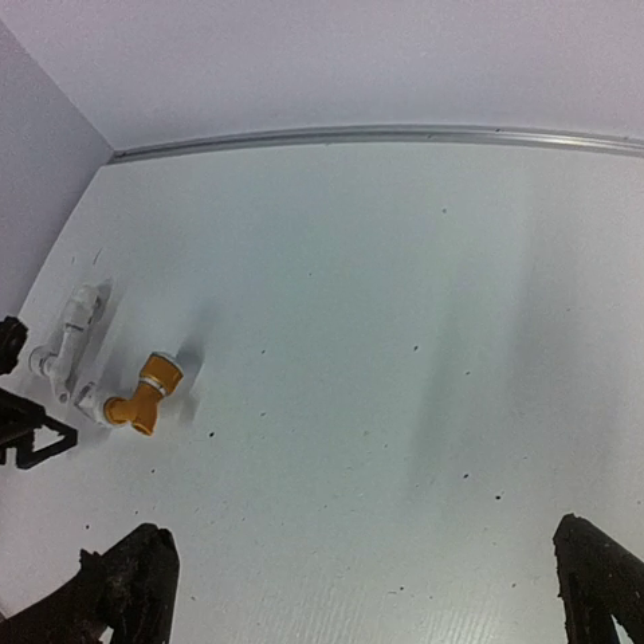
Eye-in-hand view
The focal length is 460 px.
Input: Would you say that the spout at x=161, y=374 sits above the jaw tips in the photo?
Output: yes
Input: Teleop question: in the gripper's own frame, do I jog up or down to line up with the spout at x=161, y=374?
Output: down
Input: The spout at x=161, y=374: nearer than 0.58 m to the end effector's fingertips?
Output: yes
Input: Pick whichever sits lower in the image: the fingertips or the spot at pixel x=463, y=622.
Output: the spot at pixel x=463, y=622
